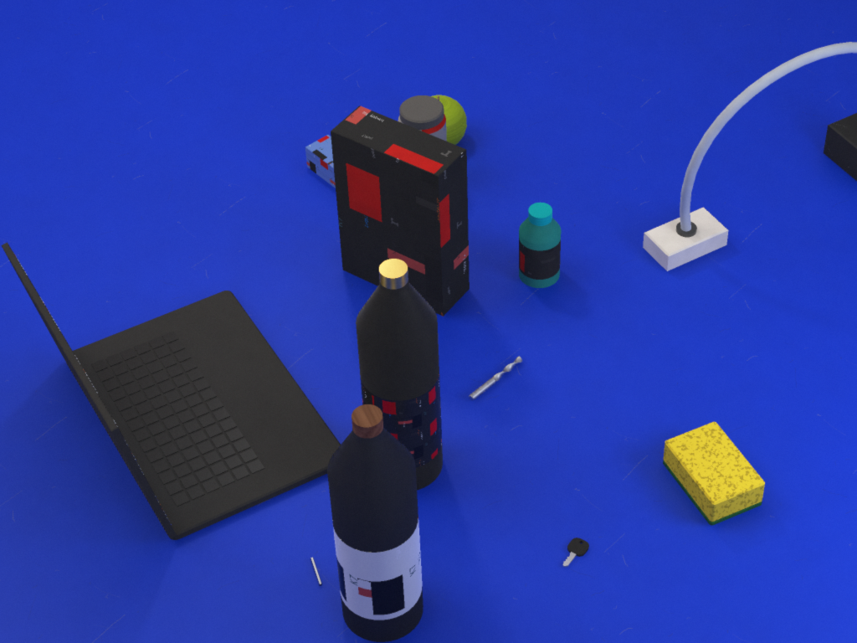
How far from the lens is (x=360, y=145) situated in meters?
2.118

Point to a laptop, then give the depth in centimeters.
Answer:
[198,409], 211.2 centimeters

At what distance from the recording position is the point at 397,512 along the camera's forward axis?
1742mm

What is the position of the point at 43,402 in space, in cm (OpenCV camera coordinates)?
(-47.0, 9.8, 214.7)

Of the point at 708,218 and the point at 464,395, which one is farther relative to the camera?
the point at 708,218

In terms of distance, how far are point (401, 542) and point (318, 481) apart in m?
0.288

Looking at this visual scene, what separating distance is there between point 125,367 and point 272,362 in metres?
0.180

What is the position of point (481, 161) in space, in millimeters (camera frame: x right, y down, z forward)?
(74, -223, 2447)

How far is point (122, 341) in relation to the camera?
220.0 centimetres

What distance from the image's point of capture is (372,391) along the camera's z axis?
75.77 inches

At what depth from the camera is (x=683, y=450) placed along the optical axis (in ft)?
6.590

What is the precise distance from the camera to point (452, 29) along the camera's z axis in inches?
105.16

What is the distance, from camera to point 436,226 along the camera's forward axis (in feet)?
6.979

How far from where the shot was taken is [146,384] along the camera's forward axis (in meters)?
2.144

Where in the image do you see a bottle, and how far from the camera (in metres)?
(402, 367), 1.883 metres

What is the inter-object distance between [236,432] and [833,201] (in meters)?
0.871

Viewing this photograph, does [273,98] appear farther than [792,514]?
Yes

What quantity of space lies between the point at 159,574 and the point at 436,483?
0.332 meters

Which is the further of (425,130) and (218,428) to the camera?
(425,130)
